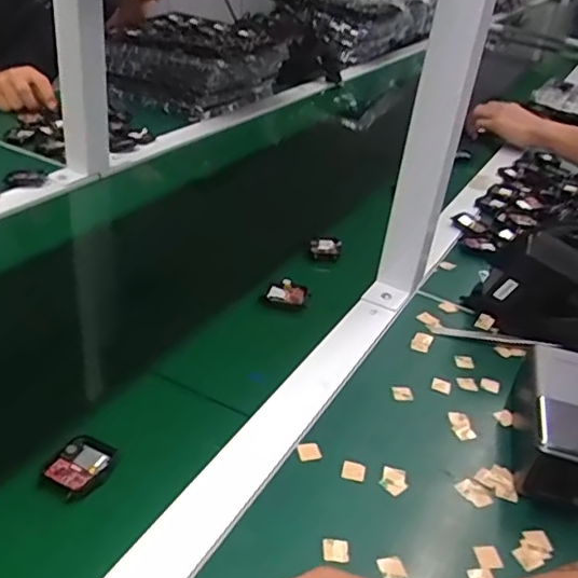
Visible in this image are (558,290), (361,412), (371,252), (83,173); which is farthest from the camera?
(83,173)

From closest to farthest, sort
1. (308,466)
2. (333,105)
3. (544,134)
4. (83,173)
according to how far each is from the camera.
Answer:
(308,466) → (83,173) → (544,134) → (333,105)

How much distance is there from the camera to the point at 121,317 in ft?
2.940

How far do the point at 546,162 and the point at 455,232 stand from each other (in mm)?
386

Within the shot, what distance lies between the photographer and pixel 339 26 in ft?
5.620

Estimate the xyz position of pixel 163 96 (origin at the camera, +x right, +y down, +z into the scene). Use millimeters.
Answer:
(-226, -347, 1133)

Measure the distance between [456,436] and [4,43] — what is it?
1.434m

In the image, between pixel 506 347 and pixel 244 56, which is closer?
pixel 506 347

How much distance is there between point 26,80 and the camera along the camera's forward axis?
3.348ft

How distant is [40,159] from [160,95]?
32.6 centimetres

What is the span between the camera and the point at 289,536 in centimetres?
40.1

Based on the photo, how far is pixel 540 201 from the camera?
89.3cm

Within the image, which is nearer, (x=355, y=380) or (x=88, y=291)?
(x=355, y=380)

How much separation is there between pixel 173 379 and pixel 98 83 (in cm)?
46.0

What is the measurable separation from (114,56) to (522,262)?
87.2 cm

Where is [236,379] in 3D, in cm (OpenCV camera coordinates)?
(-4.4, 7.6, 52.8)

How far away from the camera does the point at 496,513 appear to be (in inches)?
17.23

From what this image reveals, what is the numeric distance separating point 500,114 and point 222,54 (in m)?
0.513

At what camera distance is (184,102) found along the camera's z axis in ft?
3.668

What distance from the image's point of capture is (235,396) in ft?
1.666

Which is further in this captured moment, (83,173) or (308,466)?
(83,173)

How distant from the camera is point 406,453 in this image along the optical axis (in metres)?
0.471

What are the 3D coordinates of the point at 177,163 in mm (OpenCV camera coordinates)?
(-218, -245, 1226)
